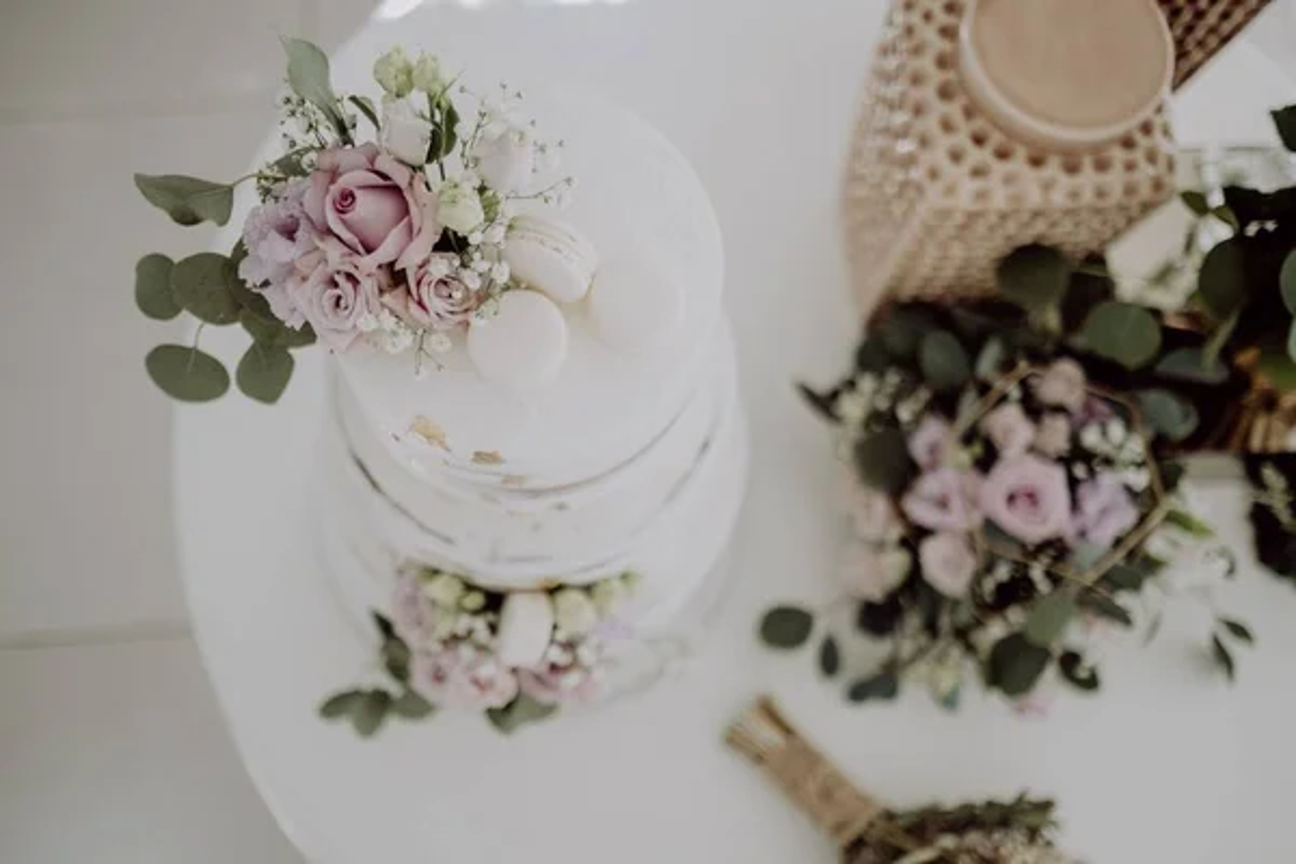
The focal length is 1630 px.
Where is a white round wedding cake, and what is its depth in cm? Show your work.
Position in the image: (551, 446)
Edges: (456, 705), (659, 135)
Span in pixels = sqrt((659 - 456)^2 + (705 - 135)^2) = 605 px
True span ≈ 27.5 cm
Depth = focal length * true span / span in pixels = 1630 * 27.5 / 605 = 74.1 cm
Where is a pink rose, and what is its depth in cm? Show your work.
Position in the image: (372, 206)
Edges: (316, 165), (430, 247)
Span in pixels = sqrt((430 - 316)^2 + (247 - 165)^2) = 140 px
True span ≈ 5.3 cm
Depth = focal length * true span / span in pixels = 1630 * 5.3 / 140 = 61.7 cm
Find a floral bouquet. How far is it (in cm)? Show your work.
Position in the image: (1007, 487)
Edges: (895, 694), (1089, 279)
Span in pixels = sqrt((1089 - 895)^2 + (694 - 279)^2) = 458 px
True span ≈ 25.2 cm
Depth = focal length * true span / span in pixels = 1630 * 25.2 / 458 = 89.7 cm
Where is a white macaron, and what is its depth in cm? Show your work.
Position in the image: (636, 303)
Edges: (627, 253), (644, 351)
Span in pixels = sqrt((644 - 627)^2 + (351 - 253)^2) = 99 px
True span ≈ 4.0 cm
Depth = focal length * true span / span in pixels = 1630 * 4.0 / 99 = 65.9 cm
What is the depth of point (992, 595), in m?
0.901
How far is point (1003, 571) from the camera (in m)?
0.884
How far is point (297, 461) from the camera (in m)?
0.990
